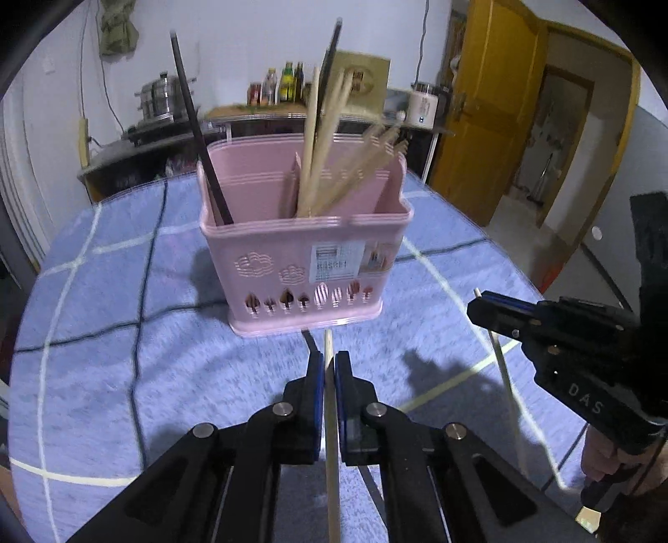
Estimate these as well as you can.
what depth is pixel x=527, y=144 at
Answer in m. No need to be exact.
Around 2.16 m.
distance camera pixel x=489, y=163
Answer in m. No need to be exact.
1.36 m, roughly.
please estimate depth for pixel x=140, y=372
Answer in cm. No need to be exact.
About 17 cm.
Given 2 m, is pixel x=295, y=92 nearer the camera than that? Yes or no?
yes
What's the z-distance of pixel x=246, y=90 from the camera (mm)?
Close to 1018 mm.
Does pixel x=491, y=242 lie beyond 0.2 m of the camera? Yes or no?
yes
